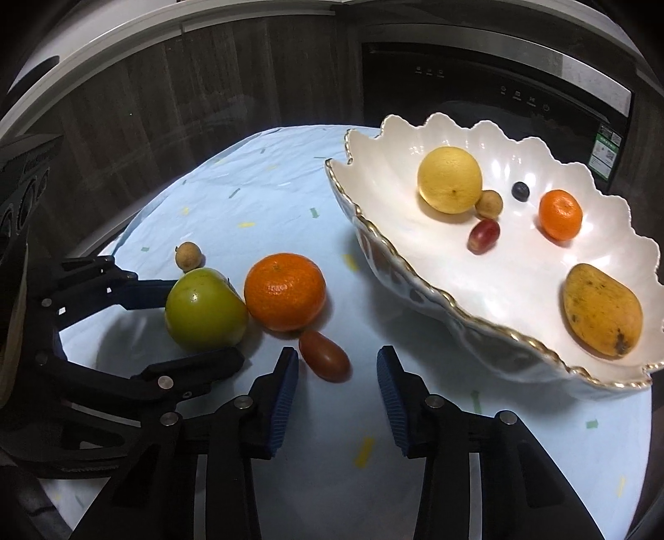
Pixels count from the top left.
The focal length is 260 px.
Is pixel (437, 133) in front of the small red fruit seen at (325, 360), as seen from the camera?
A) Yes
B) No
B

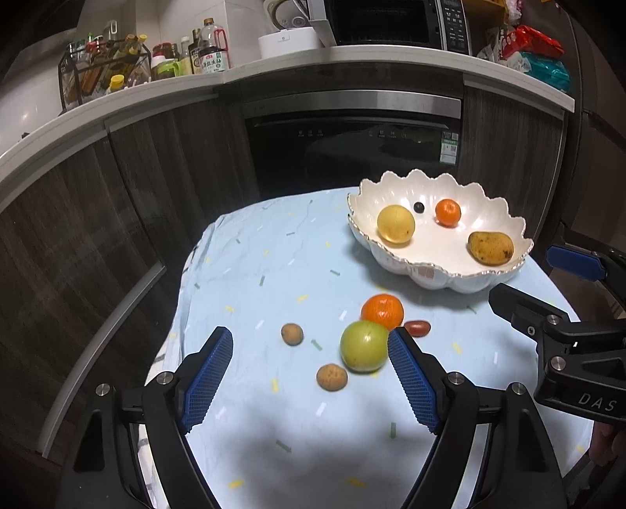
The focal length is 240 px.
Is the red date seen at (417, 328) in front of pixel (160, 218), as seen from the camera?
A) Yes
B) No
A

